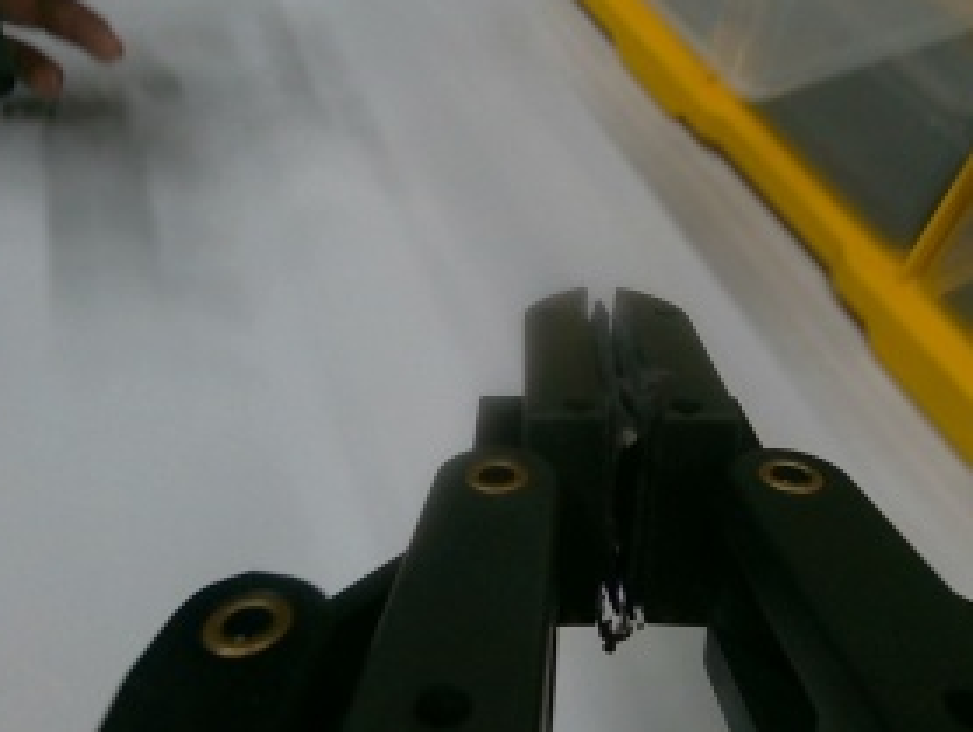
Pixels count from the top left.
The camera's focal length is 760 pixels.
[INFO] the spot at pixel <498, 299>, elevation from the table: 0.0 centimeters
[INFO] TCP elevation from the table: 12.7 centimeters
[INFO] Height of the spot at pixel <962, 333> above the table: 2.7 centimeters
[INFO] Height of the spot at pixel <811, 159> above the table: 2.9 centimeters
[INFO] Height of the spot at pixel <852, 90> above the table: 6.5 centimeters
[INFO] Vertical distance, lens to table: 22.1 centimeters
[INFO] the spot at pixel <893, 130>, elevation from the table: 6.4 centimeters
